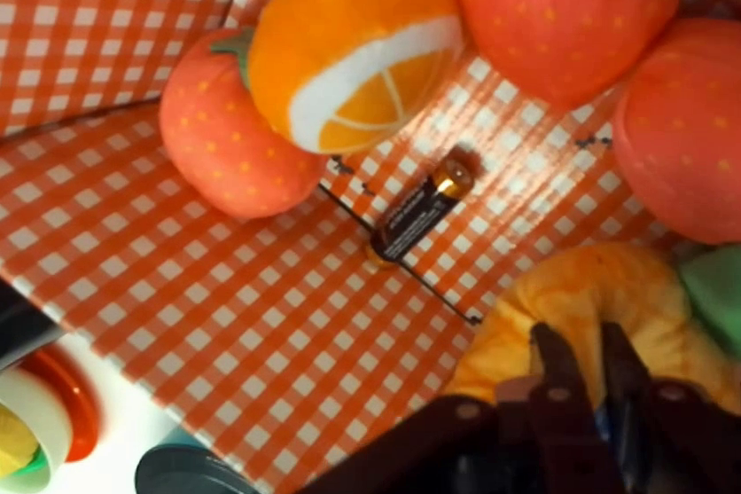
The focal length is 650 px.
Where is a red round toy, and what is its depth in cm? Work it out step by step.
Position in the image: (568, 19)
Edge pixels: (472, 35), (655, 35)
Size in the image = 655 - 472 = 183 px
Actual size ≈ 4.6 cm
Depth = focal length × actual size / size in the image = 650 × 4.6 / 183 = 16.3 cm
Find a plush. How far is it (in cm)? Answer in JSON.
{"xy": [733, 145], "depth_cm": 15.2}
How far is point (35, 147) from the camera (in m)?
0.20
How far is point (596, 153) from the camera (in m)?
0.21
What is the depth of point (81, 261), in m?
0.19
